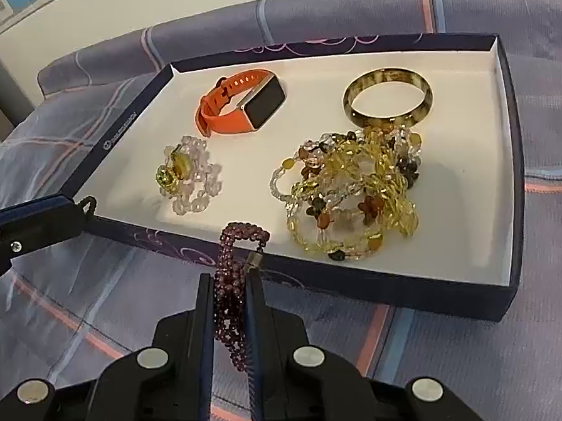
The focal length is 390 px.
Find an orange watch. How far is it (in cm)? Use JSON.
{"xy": [263, 88], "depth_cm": 27.3}
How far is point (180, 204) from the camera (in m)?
0.256
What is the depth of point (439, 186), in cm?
18.3
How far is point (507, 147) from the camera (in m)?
0.170
